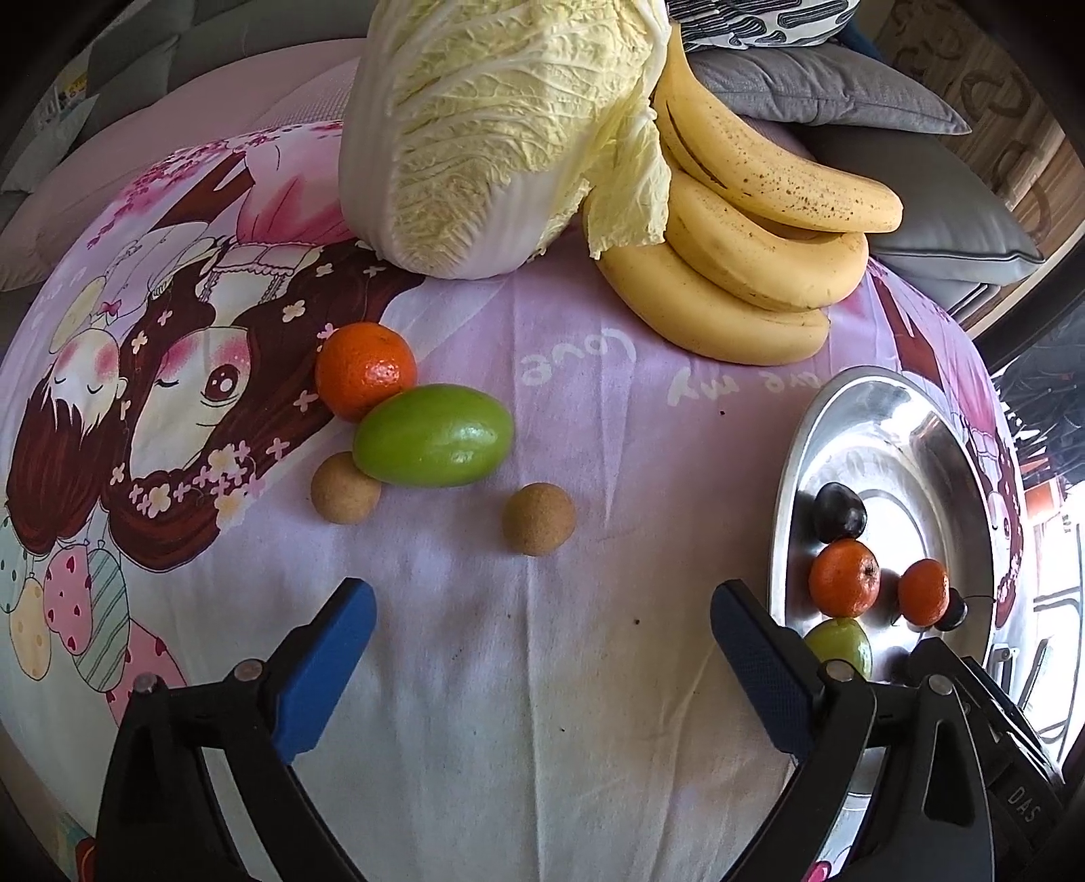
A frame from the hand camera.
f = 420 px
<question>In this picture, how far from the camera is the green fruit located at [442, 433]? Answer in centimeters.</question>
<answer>13.0 centimeters.</answer>
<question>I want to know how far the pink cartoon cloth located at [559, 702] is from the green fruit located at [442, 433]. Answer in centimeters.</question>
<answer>10.3 centimeters.</answer>
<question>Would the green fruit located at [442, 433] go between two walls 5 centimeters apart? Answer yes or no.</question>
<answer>Yes.</answer>
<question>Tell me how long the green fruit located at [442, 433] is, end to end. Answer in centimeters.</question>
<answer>5.5 centimeters.</answer>
